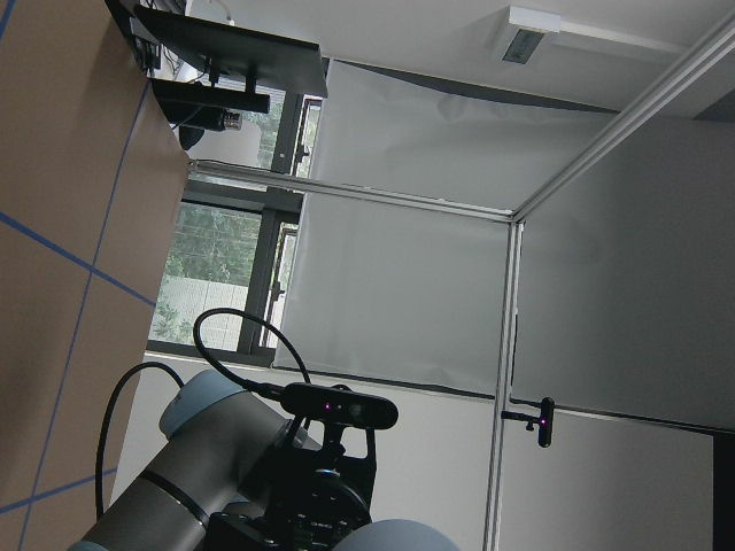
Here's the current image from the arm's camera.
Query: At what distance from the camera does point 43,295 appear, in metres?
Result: About 0.81 metres from the camera.
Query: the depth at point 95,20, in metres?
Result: About 0.84 metres from the camera.
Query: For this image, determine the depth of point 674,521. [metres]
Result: 2.63 metres.
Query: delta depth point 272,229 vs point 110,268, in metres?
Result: Around 1.97 metres deeper.
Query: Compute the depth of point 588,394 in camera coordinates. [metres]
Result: Approximately 2.78 metres.
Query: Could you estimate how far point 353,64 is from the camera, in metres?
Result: It's roughly 3.11 metres from the lens.
